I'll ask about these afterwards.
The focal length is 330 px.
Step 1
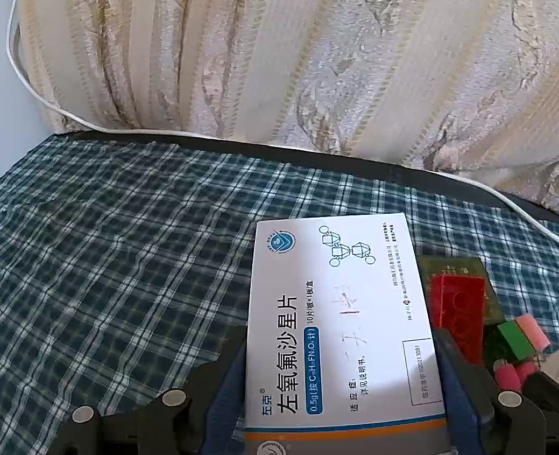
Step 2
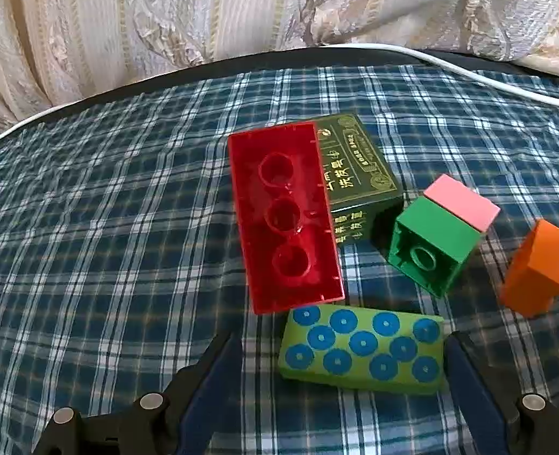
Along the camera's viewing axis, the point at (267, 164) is 0.116m out.
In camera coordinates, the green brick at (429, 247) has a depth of 0.120m.
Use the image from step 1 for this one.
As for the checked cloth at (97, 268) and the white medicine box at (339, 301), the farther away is the checked cloth.
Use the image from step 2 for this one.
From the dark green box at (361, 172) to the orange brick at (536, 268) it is 0.086m.
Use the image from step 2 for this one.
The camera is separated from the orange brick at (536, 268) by 0.099m.
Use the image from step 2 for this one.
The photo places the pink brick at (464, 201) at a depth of 0.126m.
